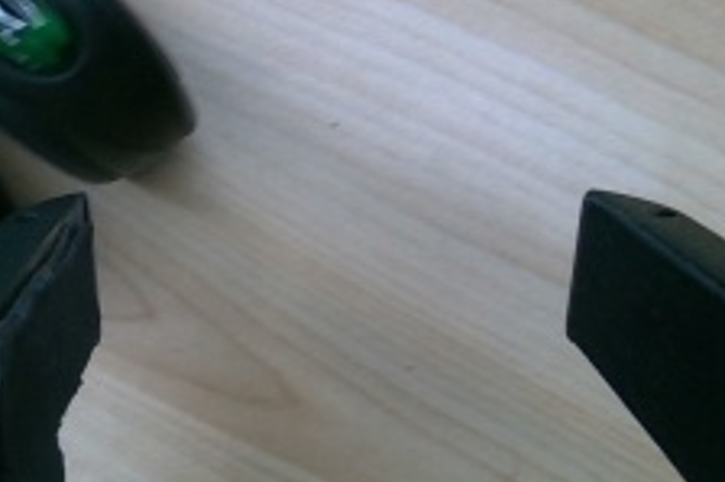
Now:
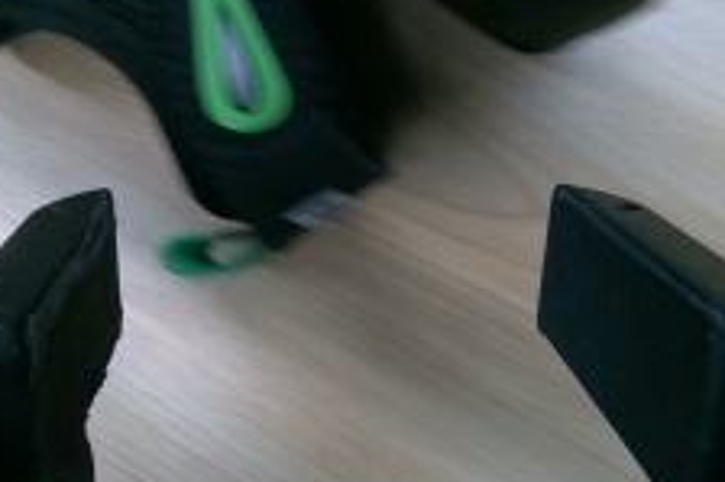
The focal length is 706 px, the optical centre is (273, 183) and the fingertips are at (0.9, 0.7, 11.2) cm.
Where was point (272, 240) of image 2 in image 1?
out of view
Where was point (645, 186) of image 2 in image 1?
[235, 293]
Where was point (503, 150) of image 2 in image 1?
[122, 263]
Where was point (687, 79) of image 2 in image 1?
[267, 206]
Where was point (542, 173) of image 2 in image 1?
[152, 282]
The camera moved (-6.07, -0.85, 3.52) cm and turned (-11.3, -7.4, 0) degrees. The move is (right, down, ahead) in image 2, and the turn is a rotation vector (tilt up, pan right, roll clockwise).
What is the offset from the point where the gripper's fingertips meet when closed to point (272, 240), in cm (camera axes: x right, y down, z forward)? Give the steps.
Same point in image 1: out of view, so can't triangulate
Depth ~ 11.1 cm
Right of the camera = (x - centre x) * depth / focal length = (272 - 273) * 11.1 / 706 = 0.0 cm
Down from the camera = (y - centre y) * depth / focal length = (240 - 183) * 11.1 / 706 = 0.9 cm
Offset = (right, down, depth) - fingertips = (0.0, 0.9, 11.1) - (0.9, 0.7, 11.2) = (-0.9, 0.2, -0.1) cm
Would the fingertips close on that exact spot? yes
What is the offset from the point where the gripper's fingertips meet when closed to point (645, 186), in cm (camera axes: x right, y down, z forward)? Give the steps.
Same point in image 1: (235, 293)
Lens distortion: small
Corrected for the turn = (235, 293) rotated by (11.3, 7.4, 0) degrees = (327, 153)
Parallax in x = 327 - 645 = -318 px
Pixels from centre = 327 - 273 = 54 px
Depth = (focal length * move right - pixels from centre * move ahead) / parallax = (706 * (-6.07) - 54 * 3.52) / (-318) = (-4285.42 - 190.08) / (-318) = -4475.5 / (-318) = 14.1 cm
Right of the camera = (x - centre x) * depth / focal length = (645 - 273) * 14.1 / 706 = 7.4 cm
Down from the camera = (y - centre y) * depth / focal length = (186 - 183) * 14.1 / 706 = 0.1 cm
Offset = (right, down, depth) - fingertips = (7.4, 0.1, 14.1) - (0.9, 0.7, 11.2) = (6.5, -0.6, 2.9) cm
Would the fingertips close on that exact spot? no
